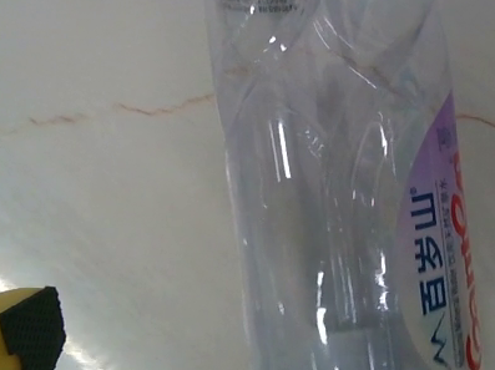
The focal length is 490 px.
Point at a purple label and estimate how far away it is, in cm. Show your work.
Location: (435, 259)
Opposite edges: (424, 140), (444, 369)
Size in pixels = √((444 - 424)² + (369 - 140)²) = 230 px
Actual size ≈ 4.7 cm
Depth = focal length × actual size / size in pixels = 490 × 4.7 / 230 = 10.0 cm
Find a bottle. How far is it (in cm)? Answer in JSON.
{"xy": [329, 56], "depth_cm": 14.6}
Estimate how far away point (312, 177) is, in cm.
14.6
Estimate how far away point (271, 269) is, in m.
0.15
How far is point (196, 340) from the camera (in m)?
0.15
